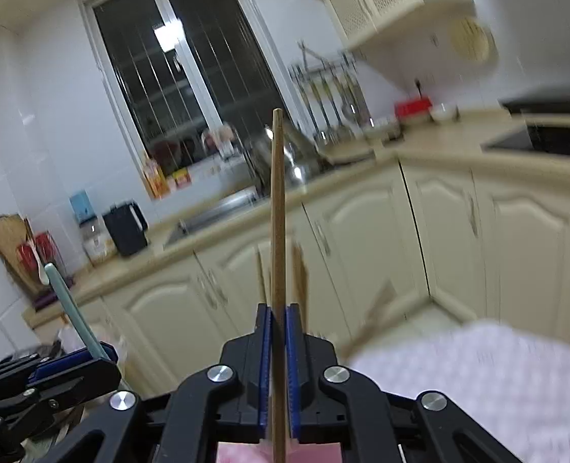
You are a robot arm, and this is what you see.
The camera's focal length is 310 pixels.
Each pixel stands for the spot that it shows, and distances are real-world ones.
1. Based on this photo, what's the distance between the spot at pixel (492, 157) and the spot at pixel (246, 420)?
86.8 cm.
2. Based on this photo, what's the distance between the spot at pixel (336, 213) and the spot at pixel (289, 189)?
20.3 cm.
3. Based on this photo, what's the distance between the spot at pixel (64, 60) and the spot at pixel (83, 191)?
77.9 cm.
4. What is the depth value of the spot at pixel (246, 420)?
6.4 cm.
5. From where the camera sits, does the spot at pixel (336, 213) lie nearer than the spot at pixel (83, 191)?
Yes.
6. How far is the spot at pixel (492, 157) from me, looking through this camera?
68.2 cm.
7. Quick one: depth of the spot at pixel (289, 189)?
120.6 cm.
